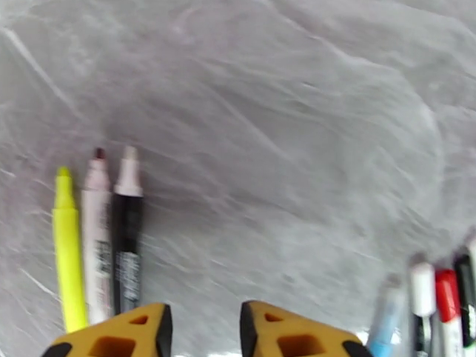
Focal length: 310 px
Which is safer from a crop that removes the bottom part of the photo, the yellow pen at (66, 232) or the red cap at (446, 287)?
The yellow pen.

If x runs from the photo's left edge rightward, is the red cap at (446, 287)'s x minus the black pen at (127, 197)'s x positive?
Yes.

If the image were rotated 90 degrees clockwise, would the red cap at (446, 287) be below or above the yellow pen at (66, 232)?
Below.

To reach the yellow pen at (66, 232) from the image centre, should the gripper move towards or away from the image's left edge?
Towards.

